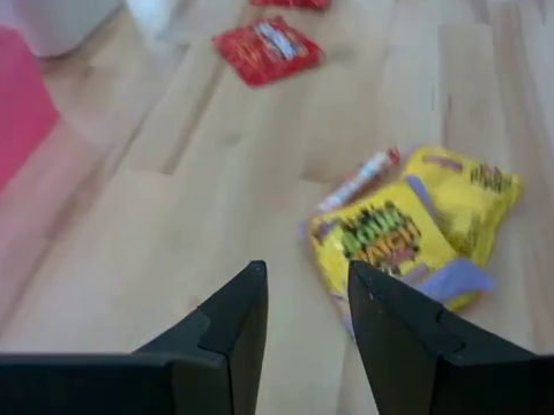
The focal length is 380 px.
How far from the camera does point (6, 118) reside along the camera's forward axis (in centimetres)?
25.2

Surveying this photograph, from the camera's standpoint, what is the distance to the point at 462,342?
0.200 ft

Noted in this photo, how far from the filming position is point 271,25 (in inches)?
13.68

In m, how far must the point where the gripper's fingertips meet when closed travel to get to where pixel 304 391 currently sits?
0.096

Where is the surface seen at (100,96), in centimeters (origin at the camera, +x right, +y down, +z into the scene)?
(-15.0, -9.5, 31.6)

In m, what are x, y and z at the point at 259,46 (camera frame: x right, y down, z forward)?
(-0.016, -0.142, 0.331)

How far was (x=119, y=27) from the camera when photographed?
37.7 centimetres

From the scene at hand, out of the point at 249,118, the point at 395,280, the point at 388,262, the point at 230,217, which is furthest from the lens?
the point at 249,118

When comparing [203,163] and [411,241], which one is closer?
[411,241]

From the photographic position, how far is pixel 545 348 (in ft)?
0.593

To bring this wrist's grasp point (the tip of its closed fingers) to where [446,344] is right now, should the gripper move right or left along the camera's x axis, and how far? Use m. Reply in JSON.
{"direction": "right", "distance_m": 0.018}

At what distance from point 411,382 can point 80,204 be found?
24.4cm

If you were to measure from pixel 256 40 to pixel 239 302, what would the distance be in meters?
0.310

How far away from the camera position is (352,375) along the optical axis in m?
0.180

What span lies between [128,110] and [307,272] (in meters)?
0.202

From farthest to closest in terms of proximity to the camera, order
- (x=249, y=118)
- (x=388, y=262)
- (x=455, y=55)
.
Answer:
(x=455, y=55), (x=249, y=118), (x=388, y=262)

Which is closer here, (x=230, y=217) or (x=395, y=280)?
(x=395, y=280)

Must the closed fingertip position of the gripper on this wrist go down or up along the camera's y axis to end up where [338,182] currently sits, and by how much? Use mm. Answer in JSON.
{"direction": "up", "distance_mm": 36}

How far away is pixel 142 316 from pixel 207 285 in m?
0.039

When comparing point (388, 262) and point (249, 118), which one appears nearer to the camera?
point (388, 262)

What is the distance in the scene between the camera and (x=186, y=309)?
0.671ft

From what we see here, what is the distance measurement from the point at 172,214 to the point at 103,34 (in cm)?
24.6

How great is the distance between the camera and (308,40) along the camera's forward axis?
1.093 ft

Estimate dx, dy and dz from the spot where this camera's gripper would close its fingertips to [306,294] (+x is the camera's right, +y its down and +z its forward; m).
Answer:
(0.007, 0.028, 0.095)

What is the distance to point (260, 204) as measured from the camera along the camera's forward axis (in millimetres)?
241

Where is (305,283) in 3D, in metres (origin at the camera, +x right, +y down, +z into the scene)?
(0.016, 0.042, 0.209)

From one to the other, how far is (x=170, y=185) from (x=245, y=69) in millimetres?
128
